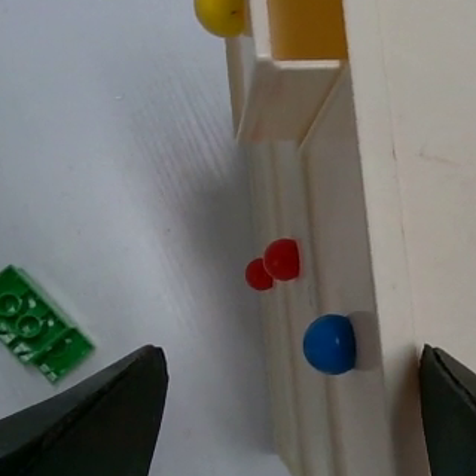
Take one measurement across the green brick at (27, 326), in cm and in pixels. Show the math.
Physical size ≈ 3.5 cm
Edges: (6, 347), (54, 302)
Size in pixels = sqrt((54 - 6)^2 + (347 - 302)^2) = 66 px
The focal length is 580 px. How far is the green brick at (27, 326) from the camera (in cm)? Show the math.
Depth = focal length * physical size / size in pixels = 580 * 3.5 / 66 = 30.8 cm
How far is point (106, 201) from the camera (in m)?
0.363
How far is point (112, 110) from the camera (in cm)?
36.7
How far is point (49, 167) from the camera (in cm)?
35.7
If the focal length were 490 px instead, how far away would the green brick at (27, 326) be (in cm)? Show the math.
Depth = focal length * physical size / size in pixels = 490 * 3.5 / 66 = 26.0 cm
